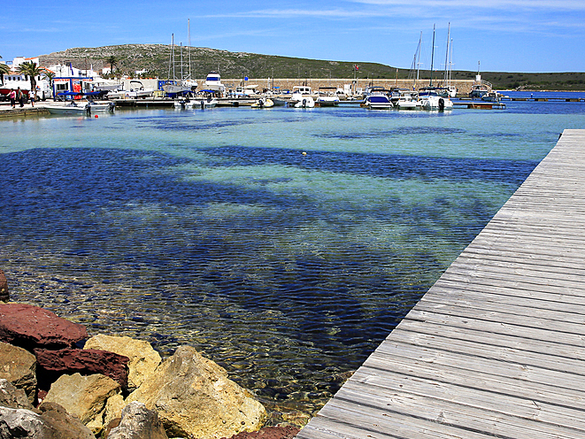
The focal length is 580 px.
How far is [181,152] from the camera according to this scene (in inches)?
1287

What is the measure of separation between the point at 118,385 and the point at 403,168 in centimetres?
2102

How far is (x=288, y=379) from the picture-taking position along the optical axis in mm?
6969

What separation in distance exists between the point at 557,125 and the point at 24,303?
59.8 metres

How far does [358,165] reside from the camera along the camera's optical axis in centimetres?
2697

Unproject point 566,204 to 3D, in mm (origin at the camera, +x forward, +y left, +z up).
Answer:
(10996, -5138, 290)

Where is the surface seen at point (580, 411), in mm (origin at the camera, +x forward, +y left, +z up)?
(3924, -1927, -1285)

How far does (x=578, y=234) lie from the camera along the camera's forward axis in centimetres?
869

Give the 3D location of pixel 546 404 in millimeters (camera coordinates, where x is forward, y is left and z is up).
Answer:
(3998, -1736, -1269)

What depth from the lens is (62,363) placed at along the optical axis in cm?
653

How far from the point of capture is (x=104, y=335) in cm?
792

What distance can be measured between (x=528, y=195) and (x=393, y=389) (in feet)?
29.8

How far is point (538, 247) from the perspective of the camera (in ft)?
26.3

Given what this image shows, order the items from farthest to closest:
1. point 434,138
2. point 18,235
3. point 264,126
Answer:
point 264,126, point 434,138, point 18,235

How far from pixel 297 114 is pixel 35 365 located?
7264cm

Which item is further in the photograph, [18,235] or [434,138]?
[434,138]

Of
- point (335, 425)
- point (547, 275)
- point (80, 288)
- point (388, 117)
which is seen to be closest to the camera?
point (335, 425)

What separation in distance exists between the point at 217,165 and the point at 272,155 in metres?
5.02

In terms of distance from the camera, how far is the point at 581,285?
6450 mm

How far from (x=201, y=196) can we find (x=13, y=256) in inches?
294

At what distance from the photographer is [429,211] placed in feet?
52.9

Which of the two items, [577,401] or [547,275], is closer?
[577,401]

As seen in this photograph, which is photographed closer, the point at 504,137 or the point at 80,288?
the point at 80,288
